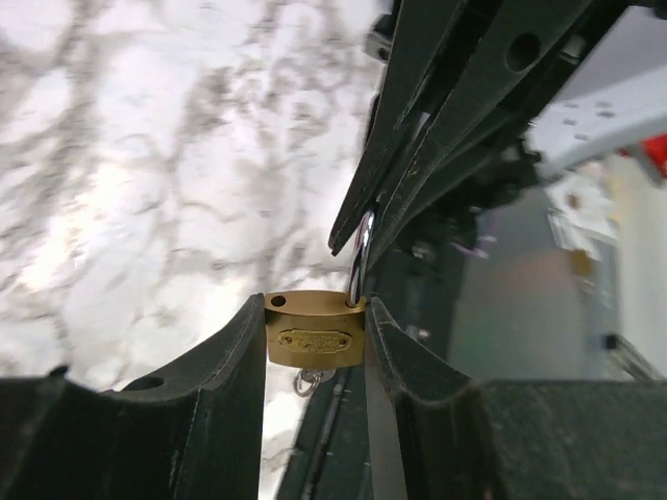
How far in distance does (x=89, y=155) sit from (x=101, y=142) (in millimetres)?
15

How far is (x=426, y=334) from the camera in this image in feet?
1.521

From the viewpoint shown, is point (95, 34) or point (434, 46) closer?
point (434, 46)

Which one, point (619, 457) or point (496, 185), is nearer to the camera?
point (619, 457)

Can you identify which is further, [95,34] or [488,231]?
[488,231]

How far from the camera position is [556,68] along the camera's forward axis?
0.134 meters

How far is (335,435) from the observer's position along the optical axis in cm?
36.3

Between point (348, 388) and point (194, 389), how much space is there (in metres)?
0.334

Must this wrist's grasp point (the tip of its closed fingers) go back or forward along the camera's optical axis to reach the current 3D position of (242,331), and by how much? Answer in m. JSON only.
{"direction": "back", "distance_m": 0.043}

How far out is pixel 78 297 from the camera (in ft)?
0.896

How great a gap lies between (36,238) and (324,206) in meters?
0.248

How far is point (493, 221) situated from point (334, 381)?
1.238 feet

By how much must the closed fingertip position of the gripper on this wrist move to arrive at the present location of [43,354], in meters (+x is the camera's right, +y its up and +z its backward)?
(-0.178, -0.044, -0.104)

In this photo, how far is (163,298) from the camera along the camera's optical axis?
30.6 centimetres

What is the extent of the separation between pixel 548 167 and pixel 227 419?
1.360ft

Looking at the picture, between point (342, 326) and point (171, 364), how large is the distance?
67 millimetres

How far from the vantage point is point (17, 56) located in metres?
0.290

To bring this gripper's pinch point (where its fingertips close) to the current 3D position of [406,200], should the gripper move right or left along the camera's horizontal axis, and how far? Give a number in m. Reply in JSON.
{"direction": "right", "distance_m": 0.029}

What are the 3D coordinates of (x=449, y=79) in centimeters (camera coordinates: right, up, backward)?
(3.4, 5.3, -12.2)

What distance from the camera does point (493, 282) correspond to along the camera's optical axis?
573mm

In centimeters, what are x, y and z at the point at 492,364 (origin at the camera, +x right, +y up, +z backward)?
(20.1, -14.1, -52.4)

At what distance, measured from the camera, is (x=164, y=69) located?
1.170ft

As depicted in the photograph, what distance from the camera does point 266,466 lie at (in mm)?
319

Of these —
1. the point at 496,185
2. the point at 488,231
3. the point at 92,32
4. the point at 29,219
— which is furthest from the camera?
the point at 488,231

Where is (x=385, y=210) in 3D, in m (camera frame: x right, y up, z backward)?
(0.016, 0.014, -0.132)

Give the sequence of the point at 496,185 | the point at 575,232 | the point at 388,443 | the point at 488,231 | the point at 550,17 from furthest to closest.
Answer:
the point at 575,232, the point at 488,231, the point at 496,185, the point at 550,17, the point at 388,443

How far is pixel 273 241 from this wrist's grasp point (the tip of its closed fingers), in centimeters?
23.7
